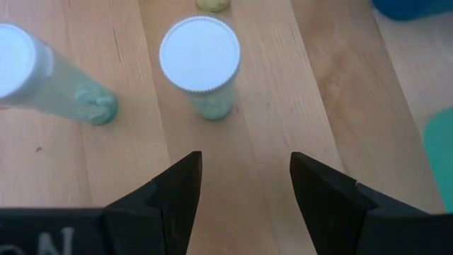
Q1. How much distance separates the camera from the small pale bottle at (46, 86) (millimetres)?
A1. approx. 80 millimetres

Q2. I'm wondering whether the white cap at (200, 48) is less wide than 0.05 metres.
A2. yep

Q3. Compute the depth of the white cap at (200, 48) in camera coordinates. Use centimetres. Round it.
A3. approx. 7 centimetres

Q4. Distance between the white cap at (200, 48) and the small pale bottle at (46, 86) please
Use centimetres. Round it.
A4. approx. 6 centimetres

